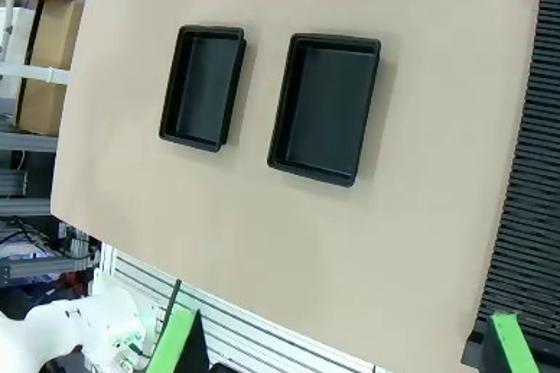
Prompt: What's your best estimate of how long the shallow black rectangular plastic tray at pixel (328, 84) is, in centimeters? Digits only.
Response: 19.0

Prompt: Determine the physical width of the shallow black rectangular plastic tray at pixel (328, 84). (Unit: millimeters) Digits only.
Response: 124

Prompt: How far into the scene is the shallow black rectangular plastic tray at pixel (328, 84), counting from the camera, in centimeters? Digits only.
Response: 69.6

